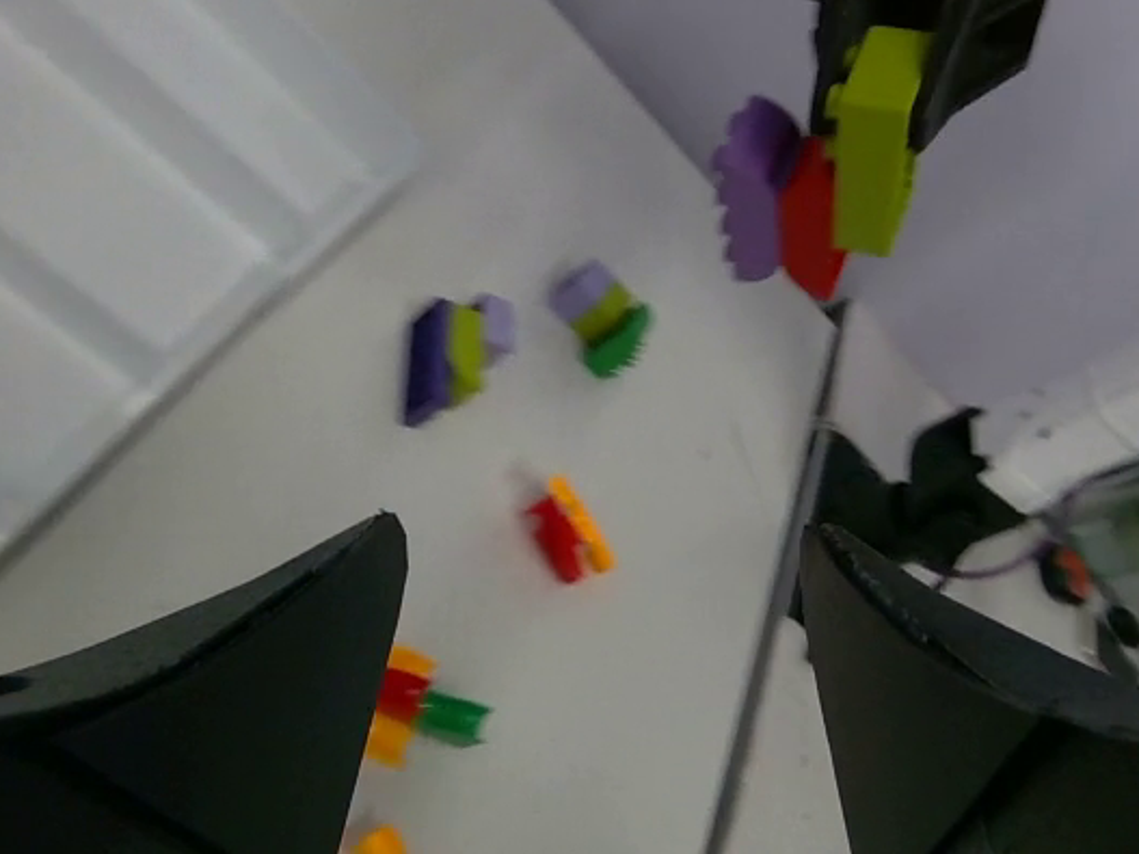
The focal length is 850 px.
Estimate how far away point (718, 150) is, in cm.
27.8
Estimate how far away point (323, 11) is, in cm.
51.5
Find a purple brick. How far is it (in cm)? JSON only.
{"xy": [753, 165], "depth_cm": 27.3}
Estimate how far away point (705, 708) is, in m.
0.509
